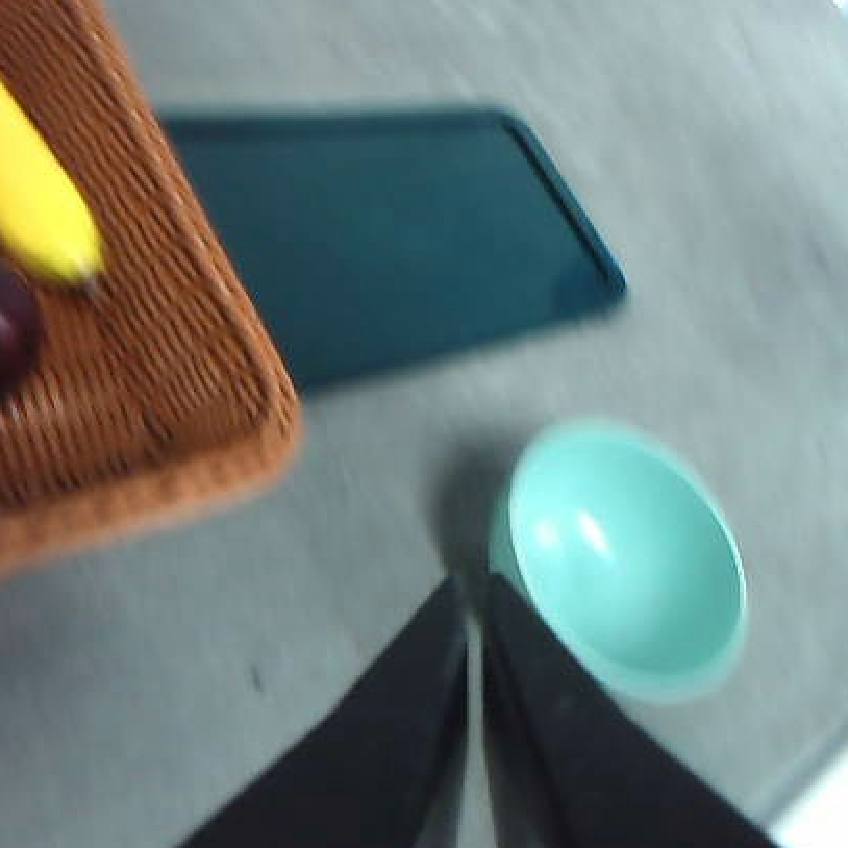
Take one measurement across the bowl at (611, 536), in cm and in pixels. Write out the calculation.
Real size ~ 12.3 cm
Edges: (527, 449), (730, 668)
Size in pixels = sqrt((730 - 527)**2 + (668 - 449)**2) = 299 px
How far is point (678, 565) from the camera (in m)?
0.45
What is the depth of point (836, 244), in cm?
75.2
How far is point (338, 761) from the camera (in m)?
0.08
